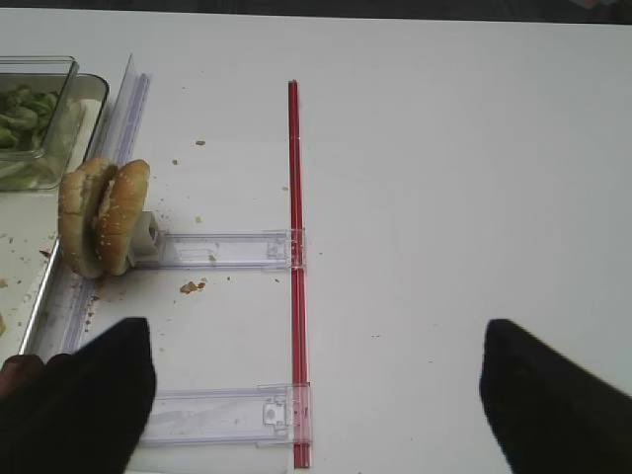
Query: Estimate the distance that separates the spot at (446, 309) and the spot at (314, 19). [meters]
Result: 0.431m
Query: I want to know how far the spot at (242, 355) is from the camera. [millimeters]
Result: 352mm
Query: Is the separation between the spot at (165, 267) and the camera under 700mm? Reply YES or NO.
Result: YES
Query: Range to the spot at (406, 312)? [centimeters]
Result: 38.2cm
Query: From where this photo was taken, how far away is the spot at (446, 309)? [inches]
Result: 15.2in
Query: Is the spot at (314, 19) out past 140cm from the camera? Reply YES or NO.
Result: NO
